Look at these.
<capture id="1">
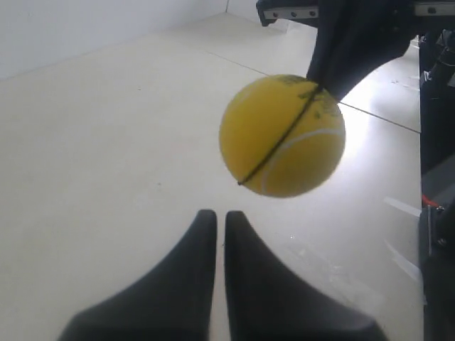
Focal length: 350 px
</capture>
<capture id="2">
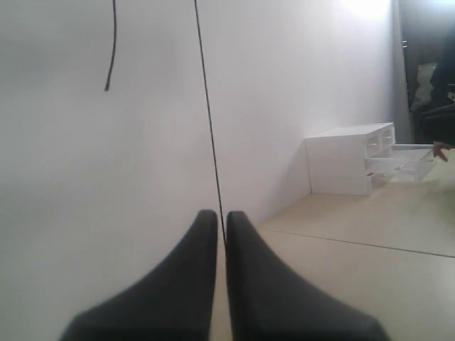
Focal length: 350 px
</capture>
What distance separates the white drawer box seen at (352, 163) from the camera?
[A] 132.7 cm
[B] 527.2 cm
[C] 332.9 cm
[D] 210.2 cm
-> A
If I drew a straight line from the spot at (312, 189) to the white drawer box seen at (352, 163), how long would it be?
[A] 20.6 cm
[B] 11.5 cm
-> A
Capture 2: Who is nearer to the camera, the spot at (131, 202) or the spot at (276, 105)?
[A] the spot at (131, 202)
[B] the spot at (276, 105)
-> A
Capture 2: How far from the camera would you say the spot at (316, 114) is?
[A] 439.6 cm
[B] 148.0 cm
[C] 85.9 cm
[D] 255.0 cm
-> B
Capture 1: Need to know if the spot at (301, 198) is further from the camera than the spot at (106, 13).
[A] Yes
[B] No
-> B
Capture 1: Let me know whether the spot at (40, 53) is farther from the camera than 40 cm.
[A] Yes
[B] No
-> A
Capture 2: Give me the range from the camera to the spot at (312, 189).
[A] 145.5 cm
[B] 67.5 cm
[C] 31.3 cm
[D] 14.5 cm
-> A
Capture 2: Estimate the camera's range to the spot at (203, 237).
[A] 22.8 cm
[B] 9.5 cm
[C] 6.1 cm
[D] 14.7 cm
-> B
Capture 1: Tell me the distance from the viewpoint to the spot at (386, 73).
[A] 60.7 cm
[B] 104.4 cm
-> B
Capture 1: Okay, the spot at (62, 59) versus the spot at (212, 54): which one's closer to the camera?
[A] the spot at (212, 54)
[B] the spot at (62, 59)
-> B
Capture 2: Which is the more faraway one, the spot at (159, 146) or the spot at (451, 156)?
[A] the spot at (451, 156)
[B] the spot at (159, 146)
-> A
